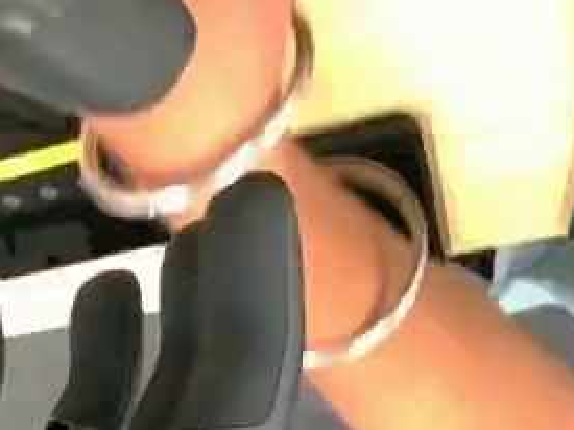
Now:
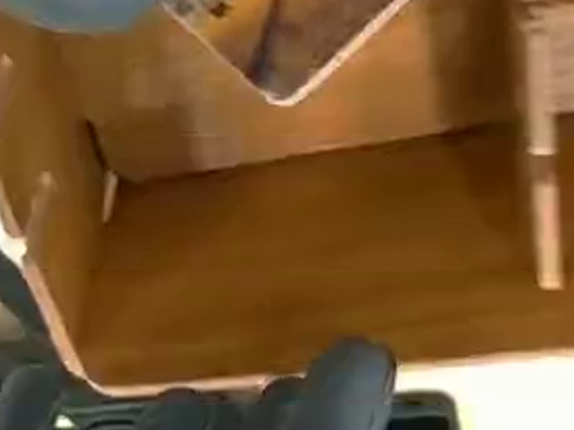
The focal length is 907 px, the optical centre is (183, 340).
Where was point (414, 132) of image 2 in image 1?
out of view
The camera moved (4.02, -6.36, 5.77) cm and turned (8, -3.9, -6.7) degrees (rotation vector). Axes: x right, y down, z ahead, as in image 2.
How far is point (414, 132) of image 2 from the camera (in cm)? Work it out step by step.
Same point in image 1: out of view, so can't triangulate
Depth ≈ 20.8 cm
